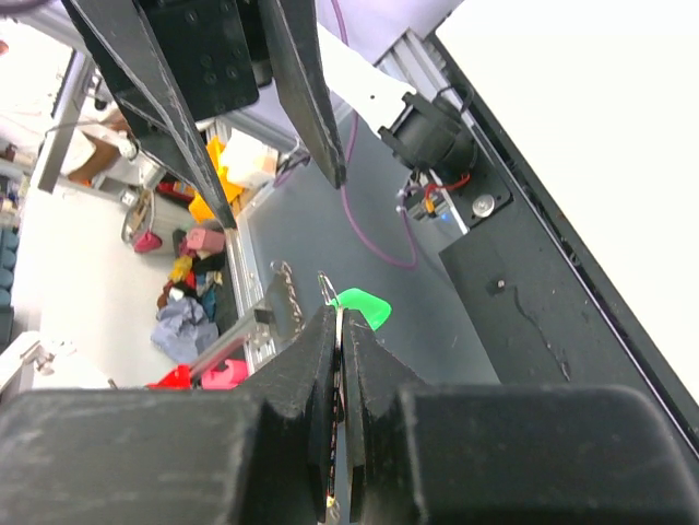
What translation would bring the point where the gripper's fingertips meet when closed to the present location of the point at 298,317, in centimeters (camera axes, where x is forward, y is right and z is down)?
(61.0, -8.3, 8.1)

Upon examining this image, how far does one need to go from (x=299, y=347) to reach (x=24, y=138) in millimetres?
1478

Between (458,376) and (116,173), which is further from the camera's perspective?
(116,173)

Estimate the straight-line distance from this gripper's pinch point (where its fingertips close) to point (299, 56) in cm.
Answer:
9.3

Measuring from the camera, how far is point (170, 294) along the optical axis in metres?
2.438

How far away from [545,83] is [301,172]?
0.467 meters

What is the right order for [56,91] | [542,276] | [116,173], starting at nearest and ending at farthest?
[542,276]
[56,91]
[116,173]

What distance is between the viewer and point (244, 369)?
85.9 centimetres

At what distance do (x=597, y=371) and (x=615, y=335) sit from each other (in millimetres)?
41

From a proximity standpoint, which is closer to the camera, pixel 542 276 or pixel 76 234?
pixel 542 276

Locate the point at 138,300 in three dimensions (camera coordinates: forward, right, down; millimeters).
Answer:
(2460, -1203, 225)

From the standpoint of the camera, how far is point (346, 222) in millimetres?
737

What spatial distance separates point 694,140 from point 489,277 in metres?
0.244

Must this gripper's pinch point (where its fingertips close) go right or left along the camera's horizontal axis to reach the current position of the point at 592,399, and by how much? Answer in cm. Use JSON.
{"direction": "right", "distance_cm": 2.2}

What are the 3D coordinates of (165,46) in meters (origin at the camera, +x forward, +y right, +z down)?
(0.175, -0.075, -0.088)

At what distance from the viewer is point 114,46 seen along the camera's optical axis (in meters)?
0.140

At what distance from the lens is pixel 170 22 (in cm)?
17.0

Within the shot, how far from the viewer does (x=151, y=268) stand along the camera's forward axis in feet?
8.673

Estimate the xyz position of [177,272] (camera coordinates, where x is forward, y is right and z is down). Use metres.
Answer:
(2.543, -1.007, 0.070)

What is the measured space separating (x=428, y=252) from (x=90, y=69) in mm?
674

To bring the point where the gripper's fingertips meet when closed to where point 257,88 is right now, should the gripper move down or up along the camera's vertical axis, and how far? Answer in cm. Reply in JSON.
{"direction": "up", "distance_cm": 10.0}

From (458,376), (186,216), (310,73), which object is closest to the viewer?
(310,73)

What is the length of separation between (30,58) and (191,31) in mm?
1353

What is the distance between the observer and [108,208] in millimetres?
2711

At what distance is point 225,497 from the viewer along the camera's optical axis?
31 mm

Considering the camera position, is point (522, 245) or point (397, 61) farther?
point (397, 61)

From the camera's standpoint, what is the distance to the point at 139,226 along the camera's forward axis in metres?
2.608
